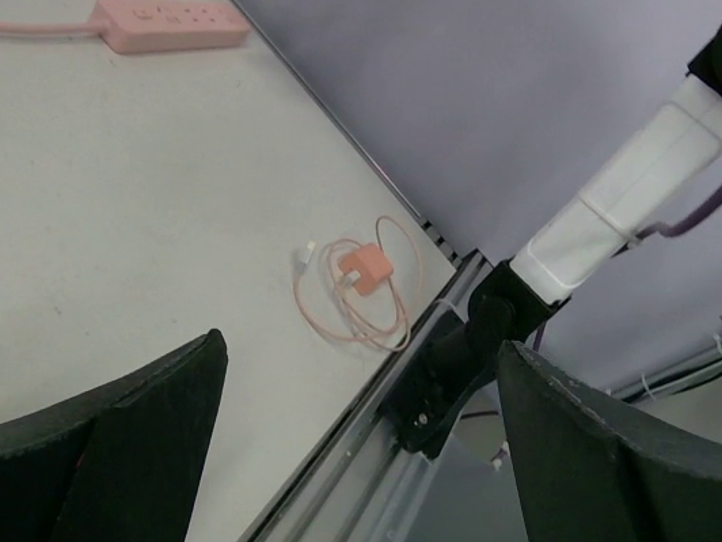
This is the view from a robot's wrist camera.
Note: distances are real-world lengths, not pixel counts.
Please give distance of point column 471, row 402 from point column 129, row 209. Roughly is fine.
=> Straight line: 0.38 metres.
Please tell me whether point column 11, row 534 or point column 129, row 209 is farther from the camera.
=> The more distant is point column 129, row 209.
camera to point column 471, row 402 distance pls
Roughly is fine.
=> Approximately 0.56 metres.
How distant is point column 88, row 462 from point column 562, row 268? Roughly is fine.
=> Looks like 0.40 metres.
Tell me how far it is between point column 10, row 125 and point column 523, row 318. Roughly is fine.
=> Around 0.42 metres, point to point.
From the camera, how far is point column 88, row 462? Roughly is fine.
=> Roughly 0.08 metres from the viewpoint.
